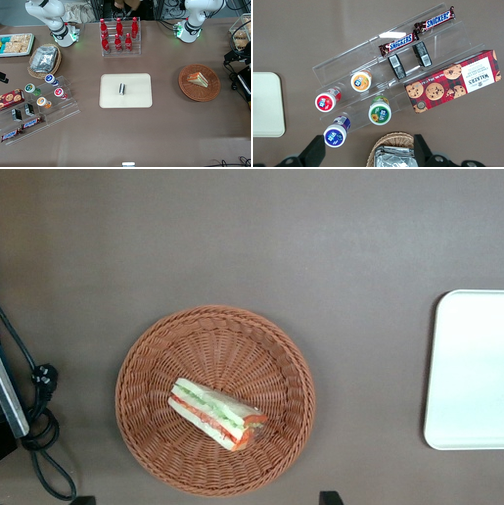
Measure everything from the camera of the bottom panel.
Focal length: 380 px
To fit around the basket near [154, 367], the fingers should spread 0.295m.
